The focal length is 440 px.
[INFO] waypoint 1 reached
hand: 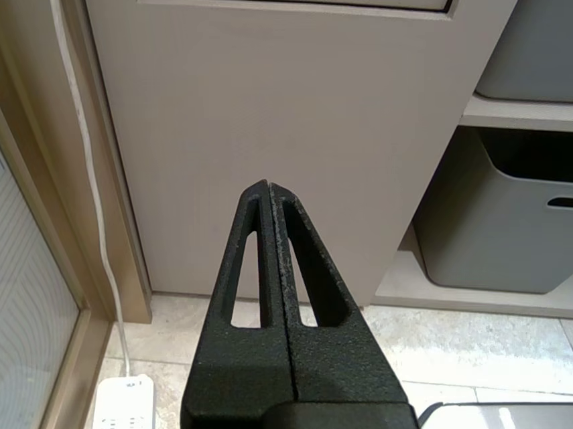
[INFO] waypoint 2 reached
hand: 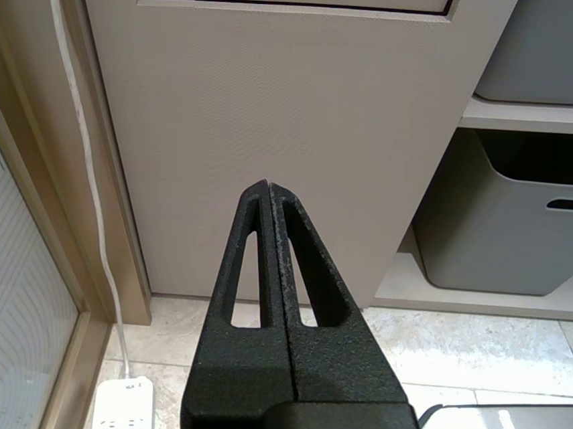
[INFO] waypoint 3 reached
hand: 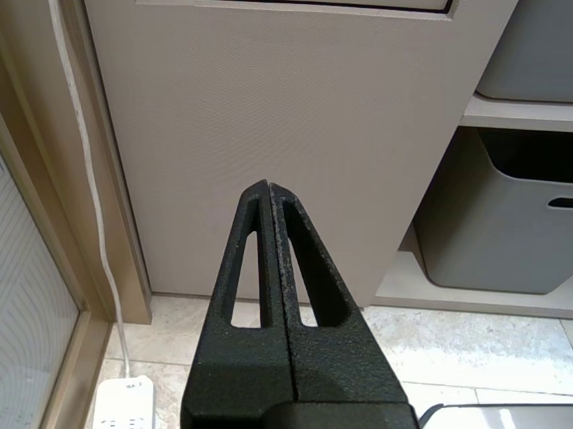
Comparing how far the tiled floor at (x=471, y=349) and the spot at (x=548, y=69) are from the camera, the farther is the tiled floor at (x=471, y=349).
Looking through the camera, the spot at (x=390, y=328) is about 0.855 m away.
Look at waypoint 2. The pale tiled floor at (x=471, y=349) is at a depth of 0.849 m.
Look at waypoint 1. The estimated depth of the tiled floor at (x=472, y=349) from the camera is 0.847 m.
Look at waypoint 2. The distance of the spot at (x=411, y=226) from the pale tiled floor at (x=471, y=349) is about 0.272 m.
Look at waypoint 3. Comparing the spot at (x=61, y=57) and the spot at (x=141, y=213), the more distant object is the spot at (x=141, y=213).
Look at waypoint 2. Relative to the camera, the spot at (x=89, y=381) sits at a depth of 0.698 m.
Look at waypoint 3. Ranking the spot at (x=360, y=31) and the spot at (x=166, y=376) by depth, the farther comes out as the spot at (x=166, y=376).
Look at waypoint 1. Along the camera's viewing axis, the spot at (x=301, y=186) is 0.618 m out.
